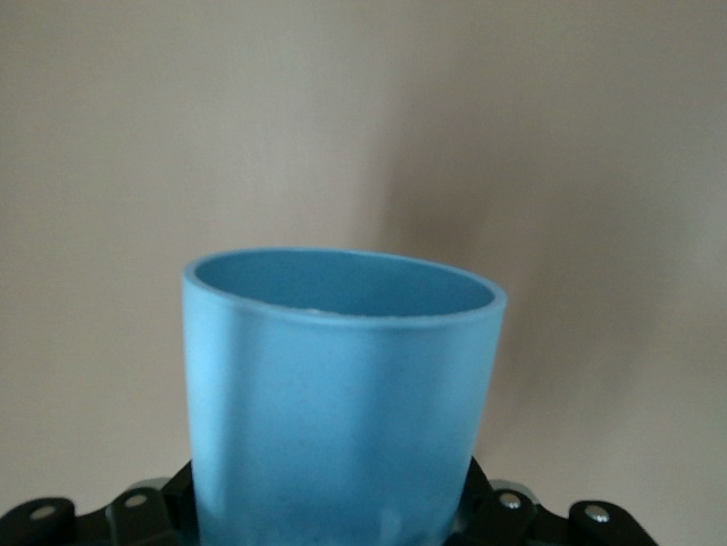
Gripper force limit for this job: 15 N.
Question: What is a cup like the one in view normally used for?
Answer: It is normally used for holding drinks.

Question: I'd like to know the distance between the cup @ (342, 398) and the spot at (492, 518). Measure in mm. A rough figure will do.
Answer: 46 mm

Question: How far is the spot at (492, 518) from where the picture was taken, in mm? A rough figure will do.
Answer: 102 mm

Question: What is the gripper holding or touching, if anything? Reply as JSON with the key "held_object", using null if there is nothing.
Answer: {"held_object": "blue cup"}

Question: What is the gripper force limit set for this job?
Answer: 15 N

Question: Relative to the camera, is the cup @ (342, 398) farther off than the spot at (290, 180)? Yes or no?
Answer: no

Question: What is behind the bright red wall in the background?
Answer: The wall in the background is not bright red but a plain greyish beige, and nothing can be seen behind it.

